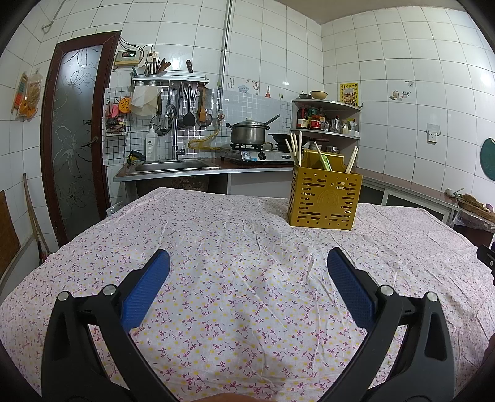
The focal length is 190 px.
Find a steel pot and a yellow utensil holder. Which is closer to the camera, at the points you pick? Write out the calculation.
Steel pot: pixel (248, 131), depth ≈ 124.2 cm
Yellow utensil holder: pixel (324, 197), depth ≈ 38.6 cm
Comparison: 38.6 < 124.2
Closer to the camera: yellow utensil holder
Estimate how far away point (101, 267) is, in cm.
20.5
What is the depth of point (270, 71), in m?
1.596
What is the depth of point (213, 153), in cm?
155.9
